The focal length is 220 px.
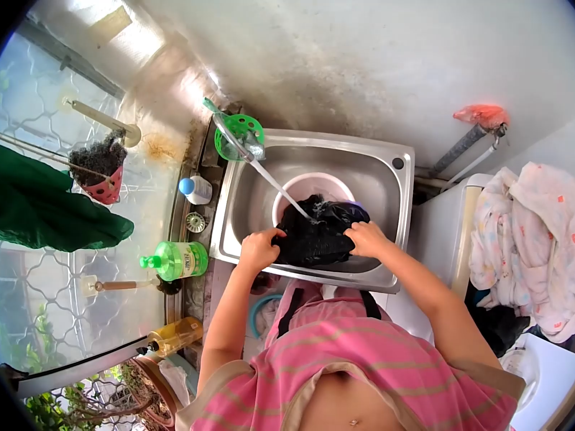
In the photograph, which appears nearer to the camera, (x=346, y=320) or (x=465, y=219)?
(x=346, y=320)

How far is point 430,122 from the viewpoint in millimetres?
676

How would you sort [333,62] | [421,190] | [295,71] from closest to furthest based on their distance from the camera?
[333,62] → [295,71] → [421,190]

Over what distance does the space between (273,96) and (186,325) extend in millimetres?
900

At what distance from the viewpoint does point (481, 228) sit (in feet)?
1.17

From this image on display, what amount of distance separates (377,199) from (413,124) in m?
0.36

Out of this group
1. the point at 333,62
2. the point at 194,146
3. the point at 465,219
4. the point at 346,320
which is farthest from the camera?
the point at 194,146

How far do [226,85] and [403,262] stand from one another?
2.597 feet

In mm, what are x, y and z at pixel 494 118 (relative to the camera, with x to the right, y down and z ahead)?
(622, -298, 397)

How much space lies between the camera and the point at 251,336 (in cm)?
126.1

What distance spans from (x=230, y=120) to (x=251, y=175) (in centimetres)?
27.0

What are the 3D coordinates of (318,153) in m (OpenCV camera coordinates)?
(0.106, -0.218, 0.749)

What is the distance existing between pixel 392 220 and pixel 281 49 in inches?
24.56

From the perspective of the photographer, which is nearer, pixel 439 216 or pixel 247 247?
pixel 247 247

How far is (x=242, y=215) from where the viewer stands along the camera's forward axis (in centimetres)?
78.1

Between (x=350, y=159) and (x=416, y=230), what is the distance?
0.41 m

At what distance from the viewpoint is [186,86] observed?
0.55 meters

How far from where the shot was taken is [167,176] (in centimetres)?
63.8

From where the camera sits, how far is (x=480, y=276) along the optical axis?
0.35 metres

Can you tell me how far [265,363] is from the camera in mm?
284

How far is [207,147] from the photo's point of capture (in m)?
0.74

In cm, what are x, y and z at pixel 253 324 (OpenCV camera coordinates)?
(-21.5, 66.5, 122.9)

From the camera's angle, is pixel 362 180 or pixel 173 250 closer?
pixel 173 250
